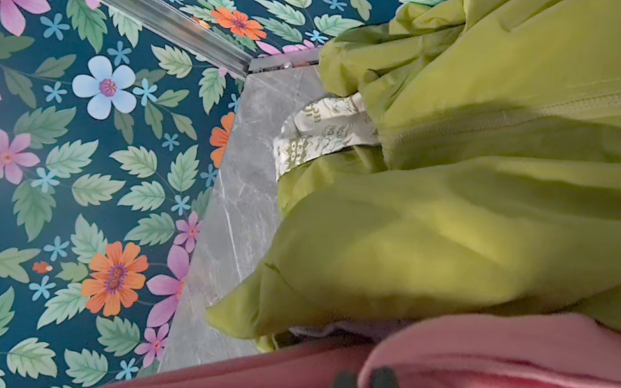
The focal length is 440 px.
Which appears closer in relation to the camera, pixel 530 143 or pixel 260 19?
pixel 530 143

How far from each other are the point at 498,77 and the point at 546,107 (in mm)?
42

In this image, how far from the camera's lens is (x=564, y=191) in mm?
229

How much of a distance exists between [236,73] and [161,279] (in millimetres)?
359

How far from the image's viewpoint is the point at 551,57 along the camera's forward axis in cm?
26.6

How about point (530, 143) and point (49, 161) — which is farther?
point (49, 161)

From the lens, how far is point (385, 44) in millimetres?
470

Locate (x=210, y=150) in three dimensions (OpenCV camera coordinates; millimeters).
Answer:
(-174, -79, 828)

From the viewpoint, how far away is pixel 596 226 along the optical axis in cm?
20.8

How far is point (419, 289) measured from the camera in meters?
0.239

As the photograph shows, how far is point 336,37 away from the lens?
562mm

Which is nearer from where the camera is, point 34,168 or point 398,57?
point 398,57

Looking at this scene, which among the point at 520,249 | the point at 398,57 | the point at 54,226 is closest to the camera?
the point at 520,249

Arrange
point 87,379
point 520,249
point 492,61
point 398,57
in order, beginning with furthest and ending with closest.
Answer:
1. point 87,379
2. point 398,57
3. point 492,61
4. point 520,249

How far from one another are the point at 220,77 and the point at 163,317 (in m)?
0.402

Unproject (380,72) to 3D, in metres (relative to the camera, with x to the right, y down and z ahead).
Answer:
(0.080, -0.128, 0.473)

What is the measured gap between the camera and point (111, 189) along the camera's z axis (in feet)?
2.386

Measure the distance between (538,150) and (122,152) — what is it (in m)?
0.637

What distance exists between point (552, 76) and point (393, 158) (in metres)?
0.145

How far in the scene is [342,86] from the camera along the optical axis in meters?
0.507

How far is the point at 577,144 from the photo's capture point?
0.250 metres

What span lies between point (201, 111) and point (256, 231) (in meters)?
0.281

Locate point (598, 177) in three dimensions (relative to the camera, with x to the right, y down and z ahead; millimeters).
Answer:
(155, -8, 223)
